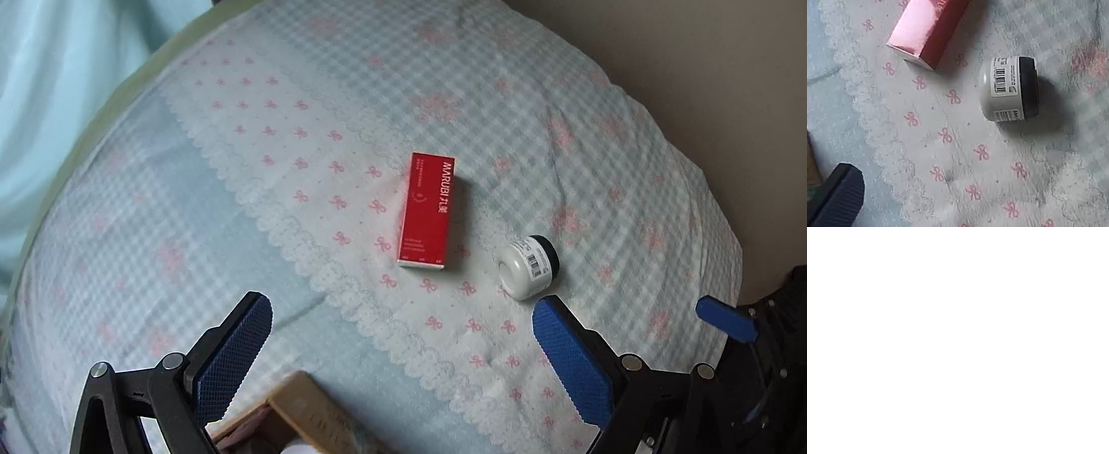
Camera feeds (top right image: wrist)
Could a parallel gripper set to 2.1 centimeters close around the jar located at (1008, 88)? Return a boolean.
false

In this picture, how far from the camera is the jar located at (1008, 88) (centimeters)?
27

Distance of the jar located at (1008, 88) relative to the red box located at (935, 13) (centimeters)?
11

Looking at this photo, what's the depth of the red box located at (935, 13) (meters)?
0.31

